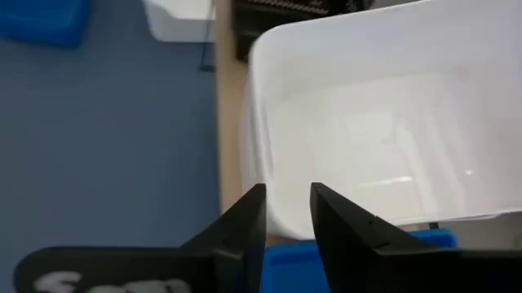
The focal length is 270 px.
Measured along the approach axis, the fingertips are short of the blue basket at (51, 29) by 27.3 centimeters.
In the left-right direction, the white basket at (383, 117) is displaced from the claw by 9.8 centimeters right.
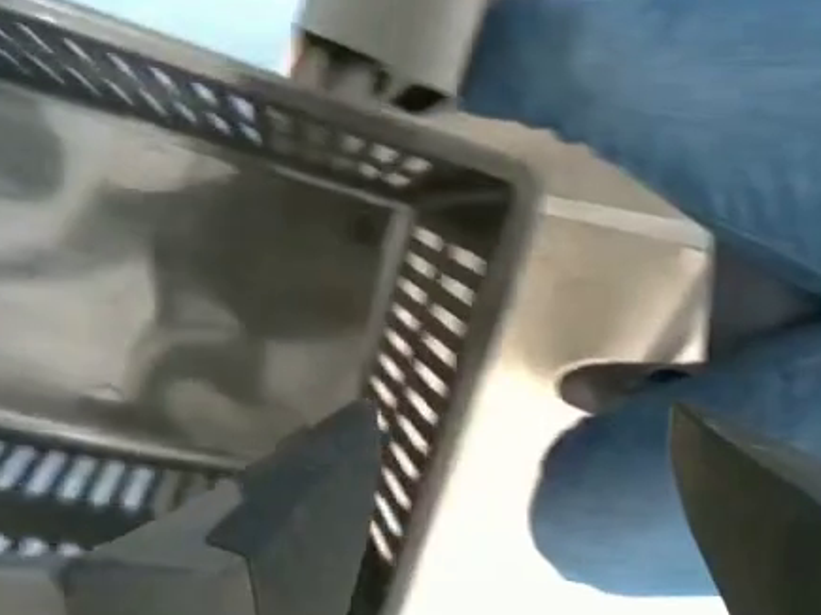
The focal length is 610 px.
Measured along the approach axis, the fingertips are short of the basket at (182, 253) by 6.0 centimeters.
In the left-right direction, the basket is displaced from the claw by 8.4 centimeters left.
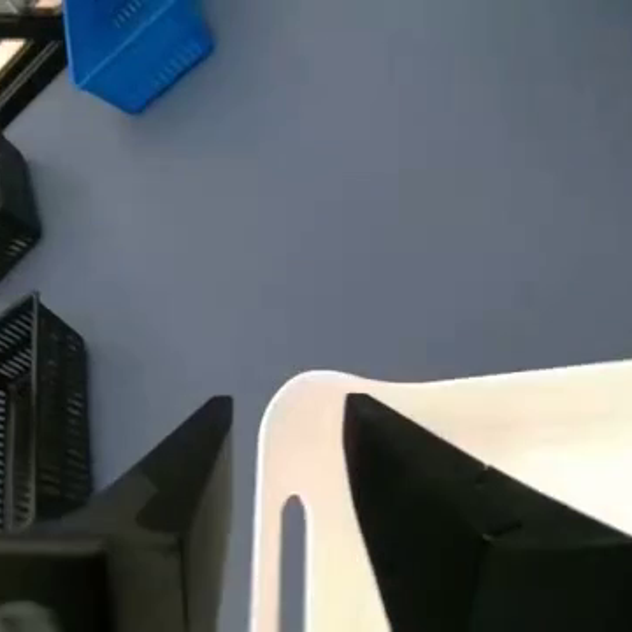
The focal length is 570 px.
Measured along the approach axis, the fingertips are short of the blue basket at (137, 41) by 37.0 centimeters.
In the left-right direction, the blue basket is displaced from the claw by 8.3 centimeters left.
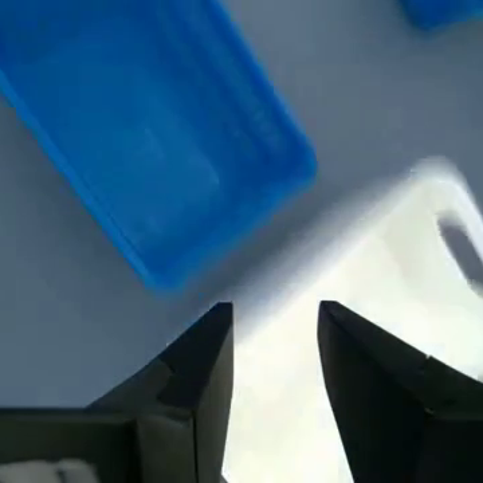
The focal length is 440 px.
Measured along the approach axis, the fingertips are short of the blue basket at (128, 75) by 17.7 centimeters.
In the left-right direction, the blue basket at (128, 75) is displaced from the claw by 7.3 centimeters left.
